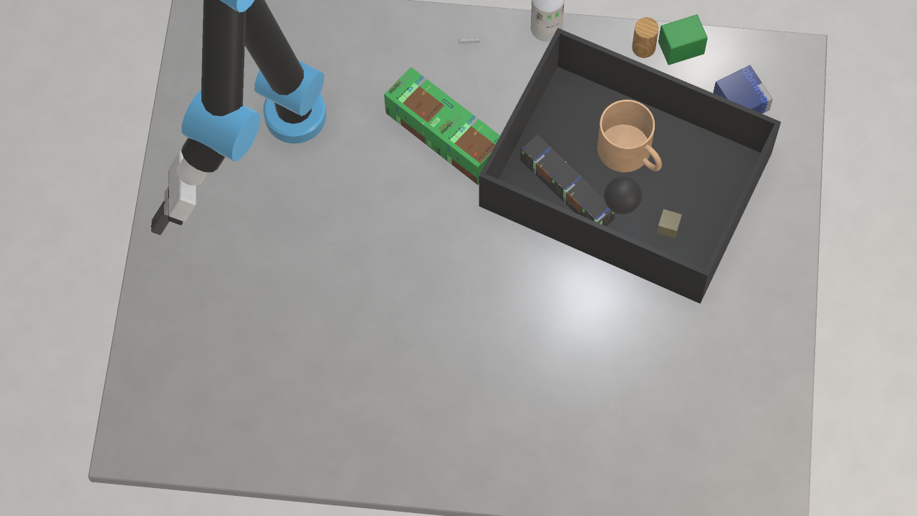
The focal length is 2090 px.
### Distance of the cylinder seen at x=645, y=37 from camera < 2 meters?
no

### Please tell me whether the point at x=892, y=337 or the block seen at x=669, y=223 is farther from the camera.
I think the point at x=892, y=337.

### Camera distance of the box seen at x=565, y=181, in metres? Roughly is fine.
The box seen at x=565, y=181 sits about 3.4 meters away.

